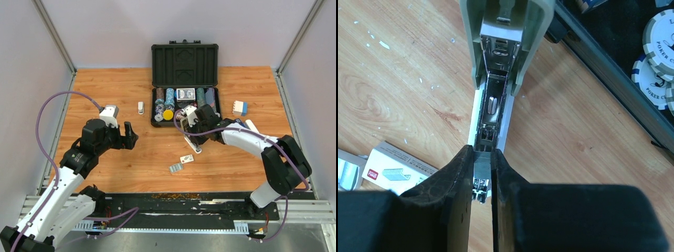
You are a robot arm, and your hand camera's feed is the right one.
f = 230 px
**Question:** depth of the spot at (590, 24) relative to the grey-olive stapler at (506, 36), how much more
(Unit: millimeters) A rough figure will do.
**Answer:** ~67 mm.

**Question:** need distance the spot at (578, 124) to the grey-olive stapler at (506, 36)
(Unit: millimeters) A rough figure will do.
**Answer:** ~134 mm.

**Question:** As seen in the photo, which lies farther from the camera: the spot at (578, 124) or the spot at (585, 16)?
**Answer:** The spot at (578, 124).

**Question:** Along the viewing direction, how far away is the spot at (405, 139) in millimeters? A rough figure will do.
**Answer:** ~188 mm.

**Question:** Kindly provide the distance between the spot at (378, 92) and the spot at (380, 60). (Unit: millimeters) A rough figure will do.
**Answer:** ~25 mm.

**Question:** Q: distance between the spot at (575, 136) and the spot at (405, 139) in millimeters? A rough figure will do.
**Answer:** ~144 mm.

**Question:** what is distance of the spot at (378, 92) to the camera
(Unit: millimeters) A rough figure will do.
**Answer:** ~177 mm.

